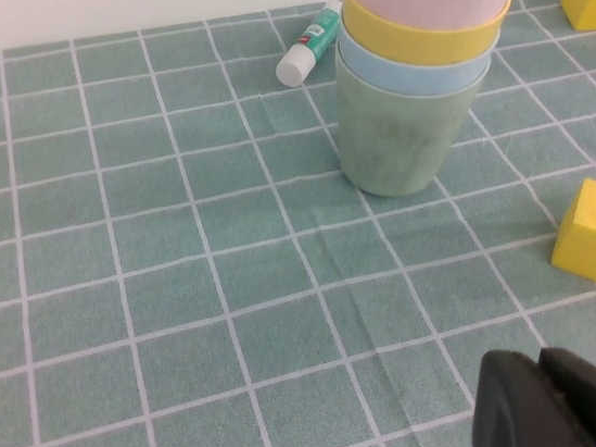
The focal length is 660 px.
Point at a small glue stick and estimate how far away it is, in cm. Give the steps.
Position in the image: (295, 65)
Edges: (302, 35), (324, 51)
Span in the image = √((324 - 302)² + (51 - 35)²) = 27 px
Physical span ≈ 1.9 cm
Distance = focal length · physical span / span in the image = 660 · 1.9 / 27 = 46.4 cm
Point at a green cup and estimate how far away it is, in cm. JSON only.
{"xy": [397, 137], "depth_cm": 34.1}
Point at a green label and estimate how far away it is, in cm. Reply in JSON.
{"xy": [322, 30], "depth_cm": 47.2}
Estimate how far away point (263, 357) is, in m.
0.321
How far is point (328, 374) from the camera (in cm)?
31.6
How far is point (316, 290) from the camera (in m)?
0.346
